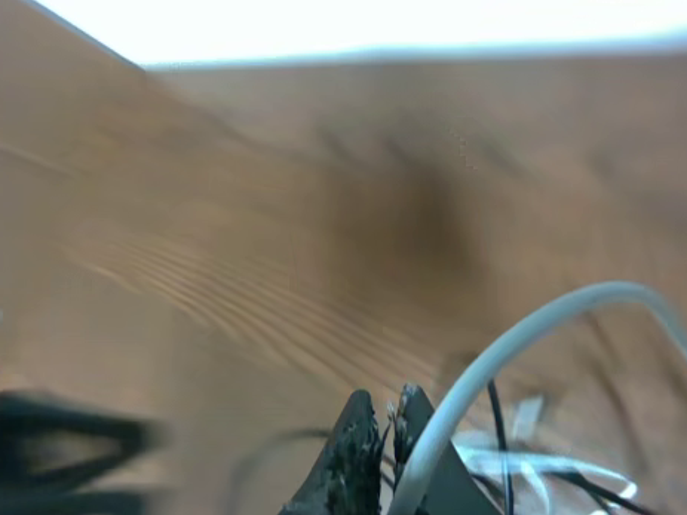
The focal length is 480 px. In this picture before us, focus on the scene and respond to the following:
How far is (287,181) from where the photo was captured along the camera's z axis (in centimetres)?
55.6

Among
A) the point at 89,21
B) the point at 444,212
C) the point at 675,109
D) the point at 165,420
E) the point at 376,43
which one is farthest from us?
the point at 89,21

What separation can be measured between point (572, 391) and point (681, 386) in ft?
0.22

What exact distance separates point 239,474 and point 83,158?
0.64m

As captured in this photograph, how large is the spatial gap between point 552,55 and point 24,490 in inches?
18.44

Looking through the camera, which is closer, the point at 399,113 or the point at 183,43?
the point at 399,113

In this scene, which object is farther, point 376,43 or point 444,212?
point 376,43

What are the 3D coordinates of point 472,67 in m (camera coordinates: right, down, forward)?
(0.124, -0.181, 0.451)

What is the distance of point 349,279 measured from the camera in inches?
18.42

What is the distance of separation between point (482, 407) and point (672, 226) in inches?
7.43

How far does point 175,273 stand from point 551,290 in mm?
462

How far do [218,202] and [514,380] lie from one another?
42.1cm

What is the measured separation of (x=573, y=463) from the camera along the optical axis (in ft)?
1.03

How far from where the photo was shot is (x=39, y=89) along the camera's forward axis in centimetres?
79.2

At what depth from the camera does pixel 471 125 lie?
43.5 centimetres

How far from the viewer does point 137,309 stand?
65.8cm

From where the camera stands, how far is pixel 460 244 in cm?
40.9

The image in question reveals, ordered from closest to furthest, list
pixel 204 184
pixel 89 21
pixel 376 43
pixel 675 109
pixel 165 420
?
pixel 675 109 → pixel 376 43 → pixel 165 420 → pixel 204 184 → pixel 89 21

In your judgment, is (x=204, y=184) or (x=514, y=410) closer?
(x=514, y=410)

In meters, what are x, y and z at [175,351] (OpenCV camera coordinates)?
(-0.199, 0.112, 0.589)

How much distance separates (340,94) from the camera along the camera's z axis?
0.54 metres

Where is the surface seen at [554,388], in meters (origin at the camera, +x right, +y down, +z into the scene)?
(0.152, 0.094, 0.335)

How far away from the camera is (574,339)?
0.34 m
